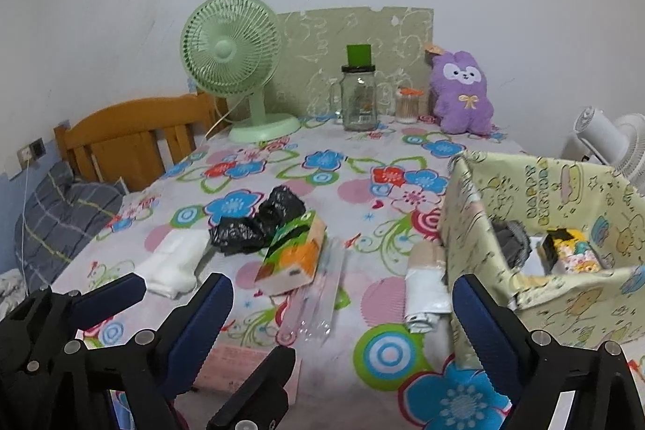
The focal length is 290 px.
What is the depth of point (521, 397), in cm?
4.4
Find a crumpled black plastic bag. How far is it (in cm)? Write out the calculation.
Location: (256, 228)
Edge pixels: (215, 249), (302, 200)
Span in pixels = sqrt((302 - 215)**2 + (249 - 200)**2) = 100 px
Real span ~ 10.7 cm
Depth = focal length * real span / span in pixels = 290 * 10.7 / 100 = 31.0 cm
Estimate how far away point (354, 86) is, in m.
0.559
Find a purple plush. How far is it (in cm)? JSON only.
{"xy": [462, 96], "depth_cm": 55.0}
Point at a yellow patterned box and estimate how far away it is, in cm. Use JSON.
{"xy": [580, 298], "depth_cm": 10.7}
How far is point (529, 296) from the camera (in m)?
0.106
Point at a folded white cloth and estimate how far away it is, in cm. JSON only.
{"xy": [176, 265], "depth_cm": 23.7}
